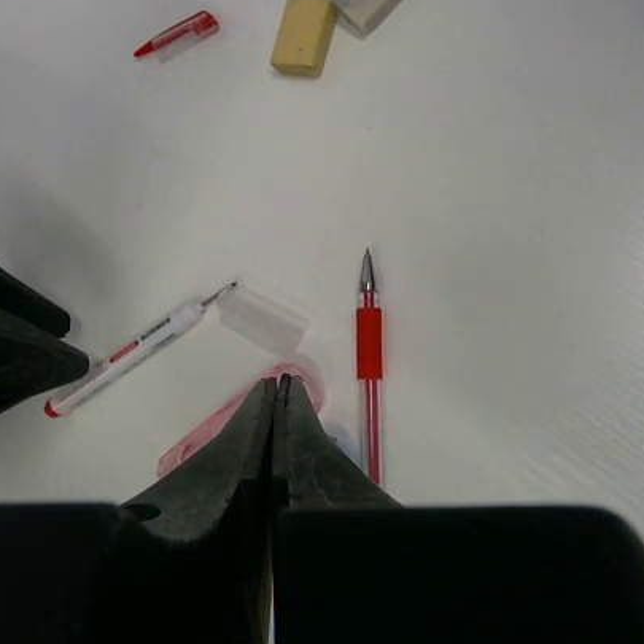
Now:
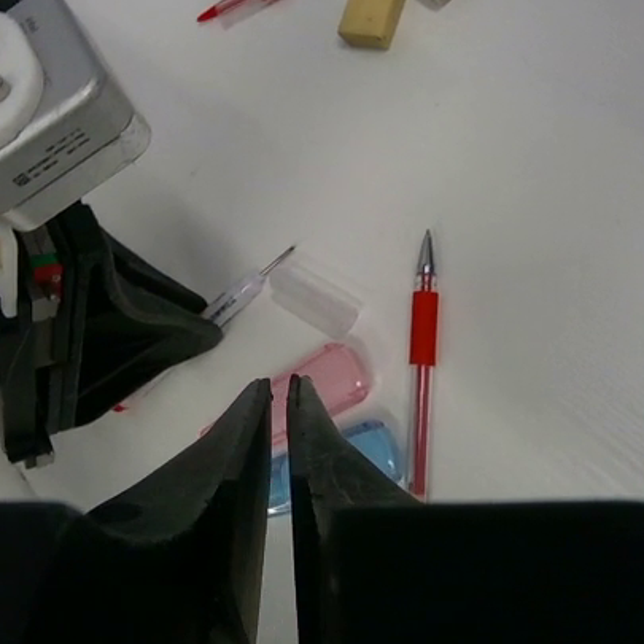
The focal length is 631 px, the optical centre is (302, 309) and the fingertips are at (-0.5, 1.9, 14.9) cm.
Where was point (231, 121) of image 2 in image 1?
[171, 153]
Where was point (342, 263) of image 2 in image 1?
[286, 285]
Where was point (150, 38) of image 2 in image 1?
[88, 75]
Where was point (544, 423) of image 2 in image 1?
[489, 427]
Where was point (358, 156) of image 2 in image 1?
[296, 181]
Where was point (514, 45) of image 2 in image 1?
[436, 68]
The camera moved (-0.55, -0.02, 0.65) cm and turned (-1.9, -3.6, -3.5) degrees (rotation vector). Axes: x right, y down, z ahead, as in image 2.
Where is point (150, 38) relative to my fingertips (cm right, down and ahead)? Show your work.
In image 1: (88, 75)
Lens distortion: small
Without the rotation = (88, 75) rotated by (1.9, 3.6, 3.5) degrees = (144, 44)
Shift in x = 144 − 150 = -6 px, too small to triangulate
Depth by eye ≈ 34.0 cm
Right of the camera = (x − centre x) × depth ÷ focal length = (150 − 302) × 34.0 ÷ 631 = -8.2 cm
Down from the camera = (y − centre y) × depth ÷ focal length = (38 − 309) × 34.0 ÷ 631 = -14.6 cm
Offset = (right, down, depth) − fingertips = (-8.2, -14.6, 34.0) − (-0.5, 1.9, 14.9) = (-7.7, -16.5, 19.1) cm
If I closed now, would that point be between the fingertips? no
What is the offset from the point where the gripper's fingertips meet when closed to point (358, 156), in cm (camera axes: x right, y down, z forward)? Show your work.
In image 1: (296, 181)
Lens distortion: small
Without the rotation = (296, 181) rotated by (1.9, 3.6, 3.5) degrees = (344, 160)
Shift in x = 344 − 358 = -14 px
Pixels from centre = 344 − 302 = 42 px
Depth = (focal length × move right − pixels from centre × move ahead) ÷ shift = (631 × (-0.55) − 42 × 0.65) ÷ (-14) = (-347.05 − 27.3) ÷ (-14) = -374.35 ÷ (-14) = 26.7 cm
Right of the camera = (x − centre x) × depth ÷ focal length = (358 − 302) × 26.7 ÷ 631 = 2.4 cm
Down from the camera = (y − centre y) × depth ÷ focal length = (156 − 309) × 26.7 ÷ 631 = -6.5 cm
Offset = (right, down, depth) − fingertips = (2.4, -6.5, 26.7) − (-0.5, 1.9, 14.9) = (2.9, -8.4, 11.8) cm
If I closed now, would that point be between the fingertips? no
